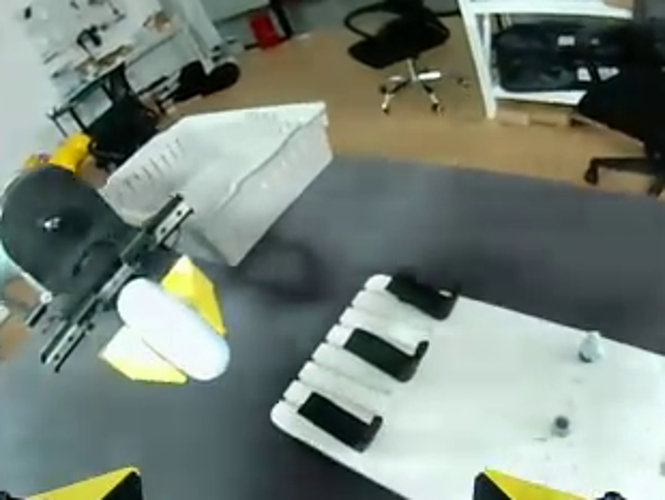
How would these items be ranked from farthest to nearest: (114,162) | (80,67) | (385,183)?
(80,67) → (114,162) → (385,183)

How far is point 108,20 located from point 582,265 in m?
4.743

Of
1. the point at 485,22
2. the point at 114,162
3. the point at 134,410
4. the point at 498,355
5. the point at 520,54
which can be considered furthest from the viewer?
the point at 114,162

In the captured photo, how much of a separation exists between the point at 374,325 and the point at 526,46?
1.811m

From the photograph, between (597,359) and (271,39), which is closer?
(597,359)

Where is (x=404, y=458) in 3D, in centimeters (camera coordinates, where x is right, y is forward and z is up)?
(4.8, 27.1, -13.4)

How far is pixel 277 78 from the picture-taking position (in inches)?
138.32

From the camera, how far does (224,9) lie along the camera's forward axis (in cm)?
435.5

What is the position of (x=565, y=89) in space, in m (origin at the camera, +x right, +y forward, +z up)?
(0.983, 1.683, 0.722)

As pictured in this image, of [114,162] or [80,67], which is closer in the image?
[114,162]

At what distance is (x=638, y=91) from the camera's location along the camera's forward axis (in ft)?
3.677

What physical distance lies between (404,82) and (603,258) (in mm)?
2379

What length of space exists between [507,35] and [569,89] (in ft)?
1.161

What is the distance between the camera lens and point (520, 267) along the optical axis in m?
0.364

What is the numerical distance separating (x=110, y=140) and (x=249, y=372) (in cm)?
282.8

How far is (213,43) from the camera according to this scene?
4565 millimetres

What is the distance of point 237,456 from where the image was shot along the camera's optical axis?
322mm

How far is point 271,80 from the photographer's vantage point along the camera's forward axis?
354.9cm

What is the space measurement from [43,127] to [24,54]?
759 mm

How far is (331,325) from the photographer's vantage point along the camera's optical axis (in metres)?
0.392

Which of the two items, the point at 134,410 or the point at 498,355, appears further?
the point at 134,410

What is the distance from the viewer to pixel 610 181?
1.444 meters

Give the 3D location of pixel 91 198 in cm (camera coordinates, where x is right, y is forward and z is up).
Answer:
(-14.8, 25.3, 3.6)
